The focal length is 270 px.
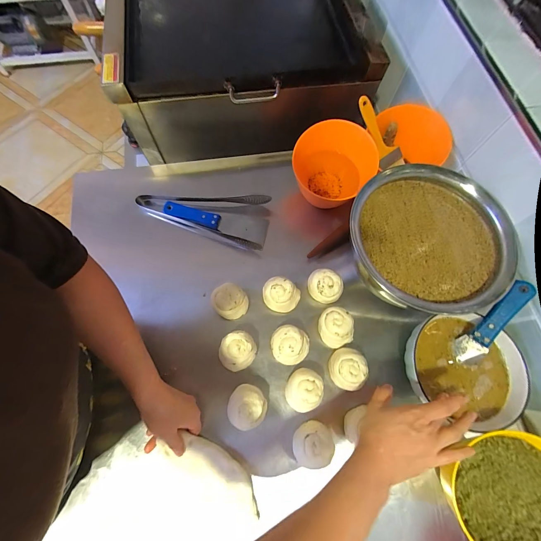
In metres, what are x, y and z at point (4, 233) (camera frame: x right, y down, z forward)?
(-0.232, -0.032, 0.234)

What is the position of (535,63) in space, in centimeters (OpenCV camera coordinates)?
(47.3, -36.9, 47.7)

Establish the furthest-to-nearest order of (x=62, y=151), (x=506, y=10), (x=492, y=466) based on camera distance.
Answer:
(x=62, y=151) > (x=506, y=10) > (x=492, y=466)

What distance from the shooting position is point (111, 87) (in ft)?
1.607

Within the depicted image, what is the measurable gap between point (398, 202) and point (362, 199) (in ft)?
0.270

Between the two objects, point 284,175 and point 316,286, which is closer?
point 316,286

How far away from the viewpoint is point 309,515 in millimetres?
264

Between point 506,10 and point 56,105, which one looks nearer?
point 506,10

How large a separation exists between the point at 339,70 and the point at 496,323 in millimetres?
555

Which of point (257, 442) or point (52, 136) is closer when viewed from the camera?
point (257, 442)

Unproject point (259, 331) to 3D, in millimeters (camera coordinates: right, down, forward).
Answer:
(-20, 117, 510)

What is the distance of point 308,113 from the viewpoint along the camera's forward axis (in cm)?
61.2

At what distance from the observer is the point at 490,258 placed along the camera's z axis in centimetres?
45.1

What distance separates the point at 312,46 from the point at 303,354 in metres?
0.744

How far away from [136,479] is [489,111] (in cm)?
84.8

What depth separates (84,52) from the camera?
1.584m

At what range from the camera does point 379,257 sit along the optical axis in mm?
444

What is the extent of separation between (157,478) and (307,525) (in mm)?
285

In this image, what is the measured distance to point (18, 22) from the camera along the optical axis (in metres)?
1.462

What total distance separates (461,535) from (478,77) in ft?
2.476

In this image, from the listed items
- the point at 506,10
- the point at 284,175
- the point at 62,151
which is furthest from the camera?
the point at 62,151

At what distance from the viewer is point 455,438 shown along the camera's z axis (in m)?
0.332

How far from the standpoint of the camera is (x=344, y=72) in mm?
562
